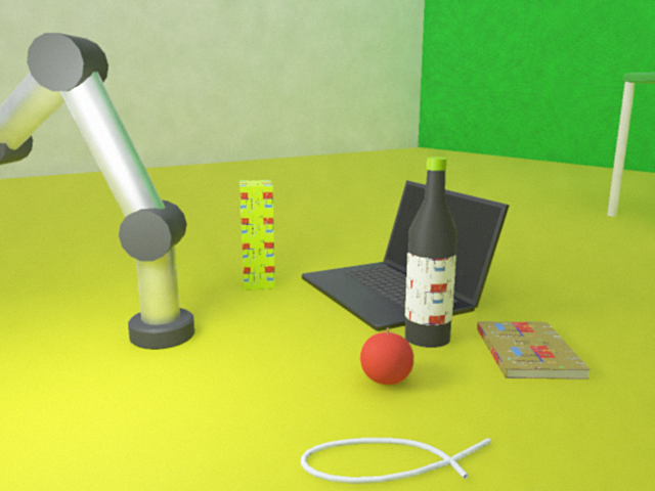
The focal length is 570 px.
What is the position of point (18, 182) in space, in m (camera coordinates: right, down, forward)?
(-1.384, -0.282, 2.554)

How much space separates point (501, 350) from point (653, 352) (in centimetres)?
25.2

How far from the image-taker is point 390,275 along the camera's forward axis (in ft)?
4.07

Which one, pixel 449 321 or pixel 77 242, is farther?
pixel 77 242

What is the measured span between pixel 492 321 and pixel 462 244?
0.632 ft

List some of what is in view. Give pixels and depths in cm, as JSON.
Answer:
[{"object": "box", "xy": [257, 234], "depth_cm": 115.8}, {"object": "book", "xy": [530, 351], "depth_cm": 87.6}, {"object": "bottle", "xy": [431, 265], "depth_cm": 88.5}]

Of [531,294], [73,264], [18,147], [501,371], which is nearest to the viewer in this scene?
[501,371]

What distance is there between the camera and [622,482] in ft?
1.99

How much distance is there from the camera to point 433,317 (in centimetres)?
90.7

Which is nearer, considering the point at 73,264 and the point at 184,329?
the point at 184,329

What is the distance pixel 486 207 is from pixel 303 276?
0.41 meters

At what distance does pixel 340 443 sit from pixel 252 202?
596 millimetres

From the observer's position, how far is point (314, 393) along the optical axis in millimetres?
781

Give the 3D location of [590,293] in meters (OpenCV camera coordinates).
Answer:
(0.542, 0.098, 1.175)

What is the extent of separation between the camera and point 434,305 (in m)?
0.90

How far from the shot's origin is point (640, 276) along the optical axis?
50.44 inches

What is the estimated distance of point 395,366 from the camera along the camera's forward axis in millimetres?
770

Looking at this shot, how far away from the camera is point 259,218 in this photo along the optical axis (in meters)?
1.15
